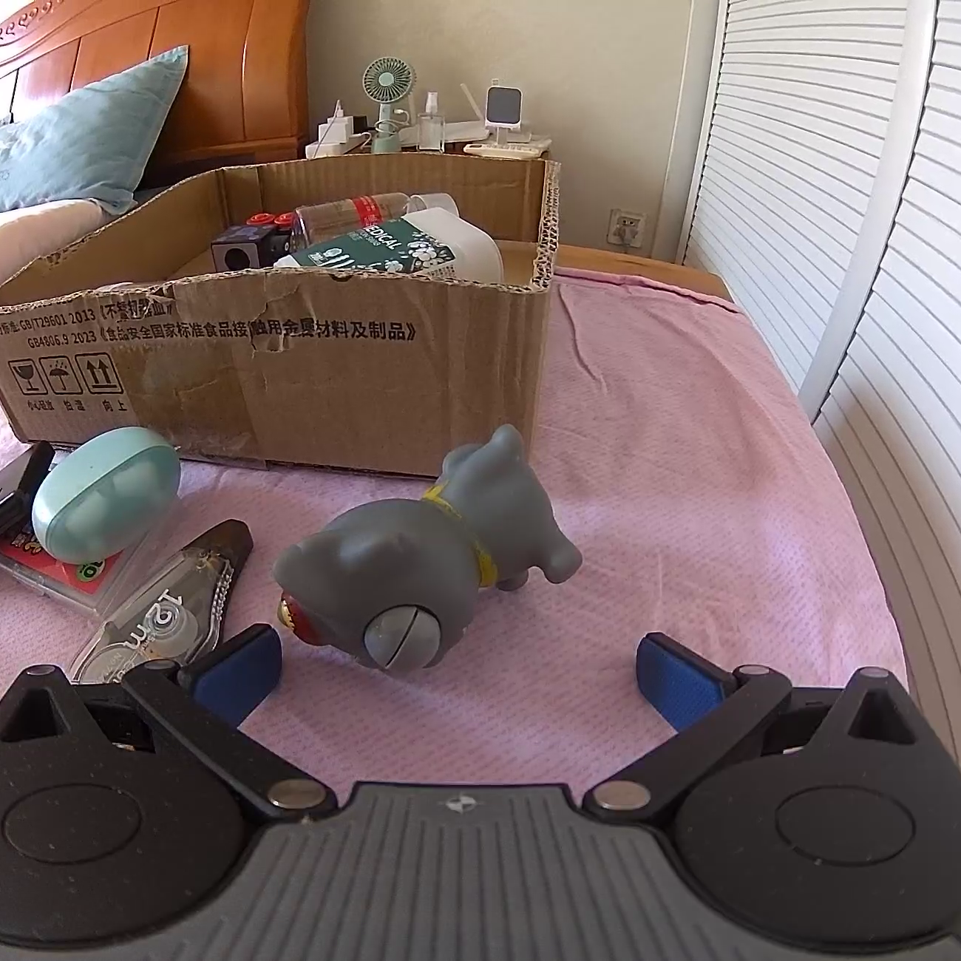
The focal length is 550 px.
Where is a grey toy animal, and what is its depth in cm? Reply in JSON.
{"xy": [386, 585], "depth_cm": 10.4}
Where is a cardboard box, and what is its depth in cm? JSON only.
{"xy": [361, 372], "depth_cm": 16.2}
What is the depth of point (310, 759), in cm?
12.8
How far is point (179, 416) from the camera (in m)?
0.184
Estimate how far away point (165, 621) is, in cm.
14.0
